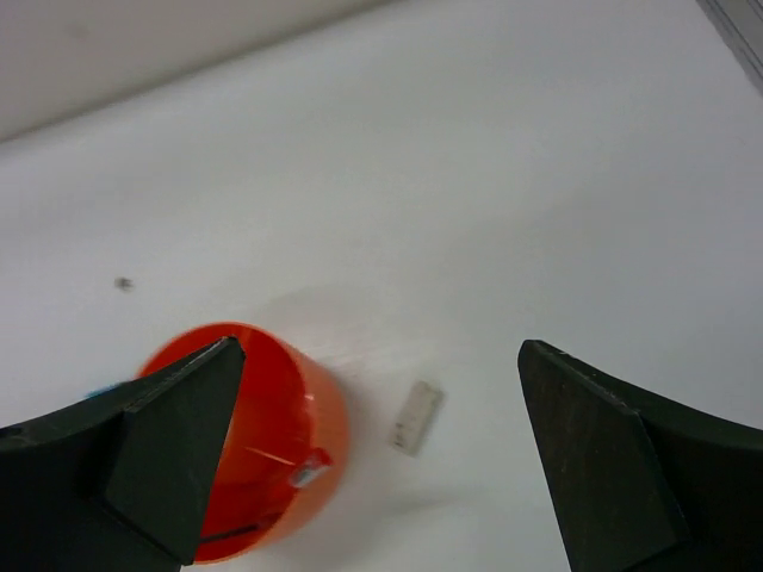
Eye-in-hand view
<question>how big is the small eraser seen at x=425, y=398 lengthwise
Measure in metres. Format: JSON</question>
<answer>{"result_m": 0.054}</answer>
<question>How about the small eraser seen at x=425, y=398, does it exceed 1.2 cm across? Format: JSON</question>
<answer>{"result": true}</answer>
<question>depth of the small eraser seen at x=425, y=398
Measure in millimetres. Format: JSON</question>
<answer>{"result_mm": 365}</answer>
